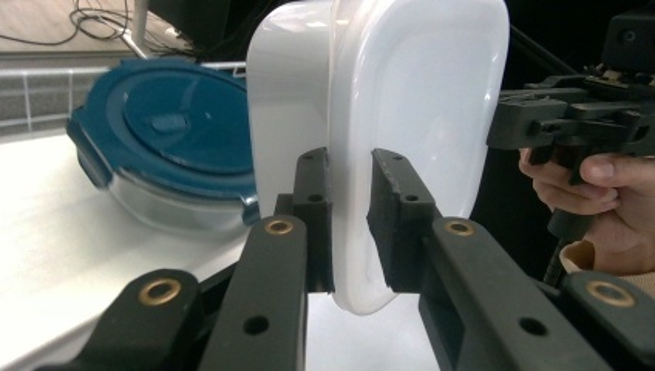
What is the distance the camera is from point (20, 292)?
334 millimetres

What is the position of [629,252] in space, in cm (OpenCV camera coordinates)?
(22.2, 4.9, 24.4)

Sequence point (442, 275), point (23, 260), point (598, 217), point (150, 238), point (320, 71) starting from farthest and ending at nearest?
point (150, 238) > point (23, 260) > point (598, 217) > point (320, 71) > point (442, 275)

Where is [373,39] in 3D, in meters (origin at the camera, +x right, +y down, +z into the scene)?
(0.015, -0.047, 0.108)

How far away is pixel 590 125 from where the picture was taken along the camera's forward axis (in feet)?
0.573

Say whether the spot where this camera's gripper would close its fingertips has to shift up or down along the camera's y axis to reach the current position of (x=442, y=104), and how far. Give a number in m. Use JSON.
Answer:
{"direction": "up", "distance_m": 0.041}

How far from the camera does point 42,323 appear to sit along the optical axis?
0.325 meters

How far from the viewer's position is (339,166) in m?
0.117

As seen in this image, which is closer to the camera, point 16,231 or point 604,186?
point 604,186

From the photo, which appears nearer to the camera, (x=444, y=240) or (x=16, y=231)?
(x=444, y=240)

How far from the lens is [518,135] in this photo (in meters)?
0.175

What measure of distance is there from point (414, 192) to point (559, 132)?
0.143 meters

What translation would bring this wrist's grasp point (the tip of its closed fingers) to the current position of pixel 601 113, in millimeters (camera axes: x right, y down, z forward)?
(136, -40, 66)

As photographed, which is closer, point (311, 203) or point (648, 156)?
point (311, 203)

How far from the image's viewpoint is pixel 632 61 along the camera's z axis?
206 mm

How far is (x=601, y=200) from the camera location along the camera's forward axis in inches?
8.41

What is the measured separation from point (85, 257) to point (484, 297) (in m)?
0.451

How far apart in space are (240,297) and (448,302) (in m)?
0.042

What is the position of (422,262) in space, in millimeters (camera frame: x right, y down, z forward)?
(23, 19, 82)

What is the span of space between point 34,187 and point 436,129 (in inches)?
18.64

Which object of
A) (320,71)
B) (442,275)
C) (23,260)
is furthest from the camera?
(23,260)

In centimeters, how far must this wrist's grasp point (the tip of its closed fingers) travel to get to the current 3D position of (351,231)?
1.8

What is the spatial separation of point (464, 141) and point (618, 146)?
81mm

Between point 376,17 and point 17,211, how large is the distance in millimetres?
465

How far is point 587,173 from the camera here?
186 millimetres

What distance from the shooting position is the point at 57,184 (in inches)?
16.45

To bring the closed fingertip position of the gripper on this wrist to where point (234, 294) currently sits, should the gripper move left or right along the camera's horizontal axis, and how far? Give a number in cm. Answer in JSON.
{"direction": "left", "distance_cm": 2.6}
